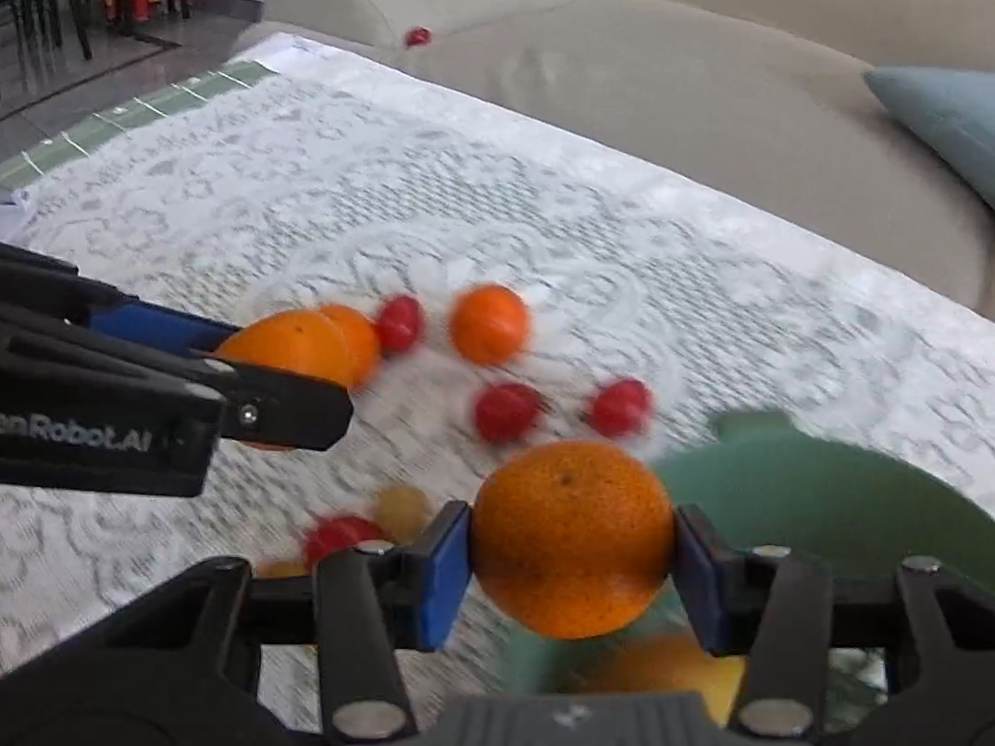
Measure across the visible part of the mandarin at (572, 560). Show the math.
True size ≈ 4.0 cm
Edge pixels: (572, 441), (572, 640)
Size in the image = 640 - 441 = 199 px
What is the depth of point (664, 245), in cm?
48.3
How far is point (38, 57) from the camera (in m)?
2.023
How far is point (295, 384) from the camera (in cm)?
15.1
